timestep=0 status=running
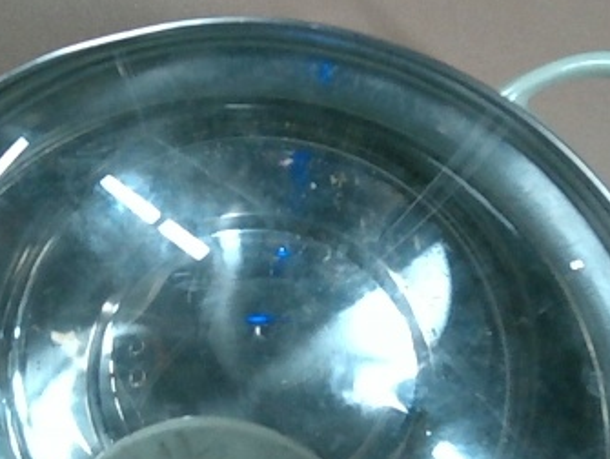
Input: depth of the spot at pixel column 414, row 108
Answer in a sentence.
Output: The spot at pixel column 414, row 108 lies at roughly 176 millimeters from the camera.
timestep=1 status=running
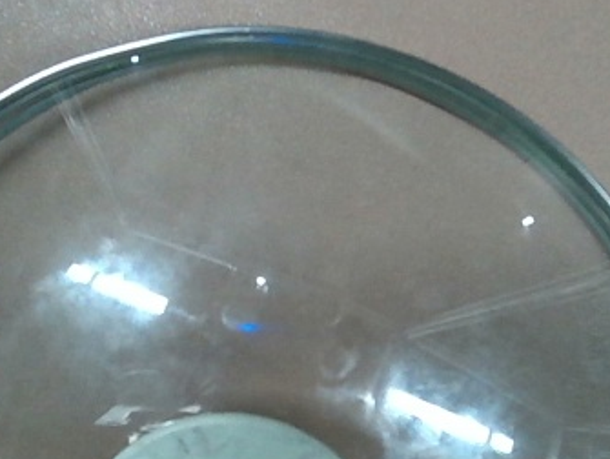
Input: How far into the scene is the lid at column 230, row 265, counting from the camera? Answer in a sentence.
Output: The lid at column 230, row 265 sits 186 millimeters from the camera.
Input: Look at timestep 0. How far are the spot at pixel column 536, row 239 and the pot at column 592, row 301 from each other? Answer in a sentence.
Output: Measured in 3D, the distance from the spot at pixel column 536, row 239 to the pot at column 592, row 301 is 21 millimeters.
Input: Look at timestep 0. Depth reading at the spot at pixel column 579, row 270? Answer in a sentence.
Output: From where the picture was taken, the spot at pixel column 579, row 270 is about 179 millimeters away.
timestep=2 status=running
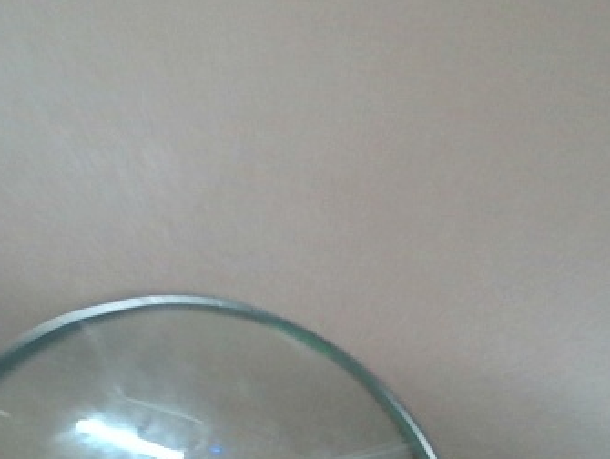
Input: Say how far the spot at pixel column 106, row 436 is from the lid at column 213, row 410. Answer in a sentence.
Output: Going straight from the spot at pixel column 106, row 436 to the lid at column 213, row 410 covers 47 millimeters.
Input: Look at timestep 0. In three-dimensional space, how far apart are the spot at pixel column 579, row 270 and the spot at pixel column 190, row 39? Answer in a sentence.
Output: The vector from the spot at pixel column 579, row 270 to the spot at pixel column 190, row 39 has a length of 110 millimeters.
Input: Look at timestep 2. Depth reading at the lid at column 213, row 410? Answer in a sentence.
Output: Looking through the camera, the lid at column 213, row 410 is about 291 millimeters away.
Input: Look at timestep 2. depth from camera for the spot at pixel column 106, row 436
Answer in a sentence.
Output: The depth of the spot at pixel column 106, row 436 is 288 millimeters.
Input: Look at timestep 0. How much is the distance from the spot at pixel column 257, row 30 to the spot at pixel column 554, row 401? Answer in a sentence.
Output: The spot at pixel column 257, row 30 and the spot at pixel column 554, row 401 are 127 millimeters apart.
